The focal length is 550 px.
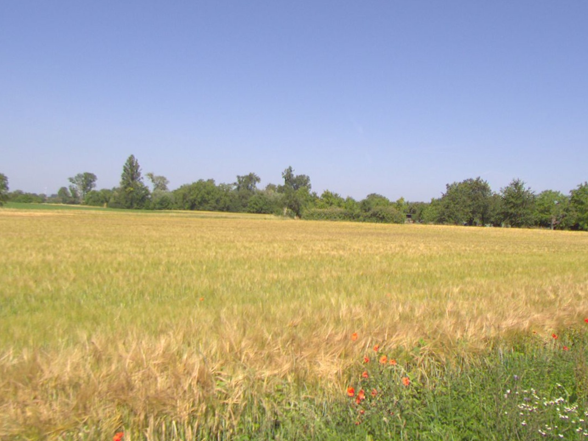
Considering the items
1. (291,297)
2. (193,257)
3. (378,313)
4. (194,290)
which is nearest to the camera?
(378,313)

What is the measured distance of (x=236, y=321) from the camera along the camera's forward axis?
21.7ft

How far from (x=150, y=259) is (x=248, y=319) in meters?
8.77

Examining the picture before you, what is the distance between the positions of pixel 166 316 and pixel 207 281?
5027 millimetres

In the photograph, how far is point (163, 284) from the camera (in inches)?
428

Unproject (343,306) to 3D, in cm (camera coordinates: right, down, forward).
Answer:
(77, 127, 835)

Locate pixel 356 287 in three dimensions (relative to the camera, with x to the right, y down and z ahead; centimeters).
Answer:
(130, 133, 1118)

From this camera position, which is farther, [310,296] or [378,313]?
[310,296]

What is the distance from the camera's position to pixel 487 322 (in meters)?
6.62

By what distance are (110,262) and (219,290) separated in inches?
189

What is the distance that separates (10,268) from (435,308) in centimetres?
938

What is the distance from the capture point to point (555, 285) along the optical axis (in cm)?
1163

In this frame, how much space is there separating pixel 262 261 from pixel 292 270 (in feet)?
8.02

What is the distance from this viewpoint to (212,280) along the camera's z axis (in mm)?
12116

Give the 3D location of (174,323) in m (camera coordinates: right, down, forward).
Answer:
(-1.39, 1.15, 6.36)

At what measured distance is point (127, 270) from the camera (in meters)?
13.3

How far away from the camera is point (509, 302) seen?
9258 mm

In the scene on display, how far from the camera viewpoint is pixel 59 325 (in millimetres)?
6387

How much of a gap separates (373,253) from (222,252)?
19.5 feet

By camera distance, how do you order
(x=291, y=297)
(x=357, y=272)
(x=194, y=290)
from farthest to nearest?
1. (x=357, y=272)
2. (x=194, y=290)
3. (x=291, y=297)

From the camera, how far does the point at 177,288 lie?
1032 centimetres

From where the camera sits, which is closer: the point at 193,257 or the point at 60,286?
the point at 60,286

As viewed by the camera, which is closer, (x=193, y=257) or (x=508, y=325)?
(x=508, y=325)
